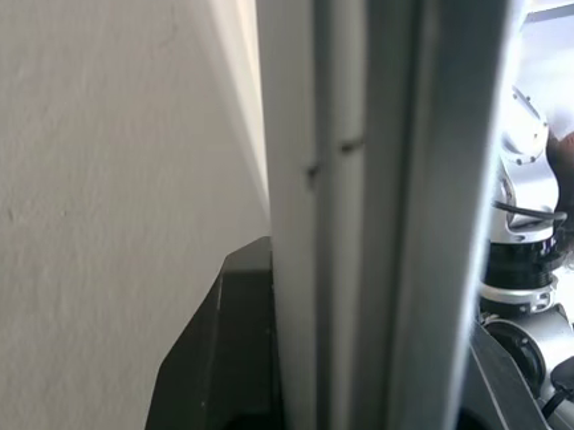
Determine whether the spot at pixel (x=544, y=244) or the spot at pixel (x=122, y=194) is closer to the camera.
spot at pixel (x=122, y=194)

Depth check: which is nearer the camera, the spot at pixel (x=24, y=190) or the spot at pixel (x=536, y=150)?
spot at pixel (x=24, y=190)

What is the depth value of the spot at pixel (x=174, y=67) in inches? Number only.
7.5

